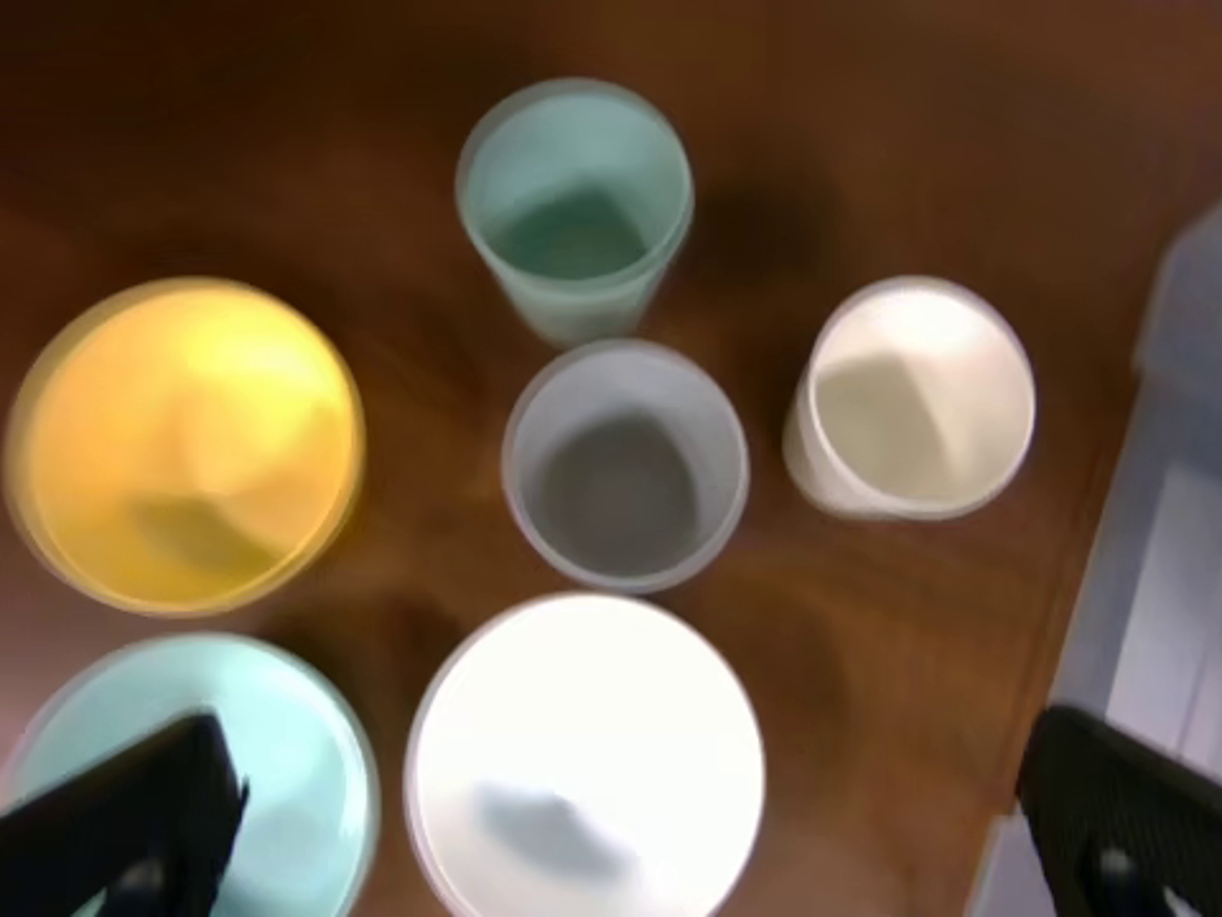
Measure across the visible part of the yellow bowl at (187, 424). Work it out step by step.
Actual size: about 11.9 cm
Edges: (59, 573), (308, 324)
Size in pixels = sqrt((308 - 59)^2 + (573 - 324)^2) = 352 px
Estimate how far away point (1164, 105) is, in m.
0.394
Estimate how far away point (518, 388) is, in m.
0.351
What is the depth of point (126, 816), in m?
0.075
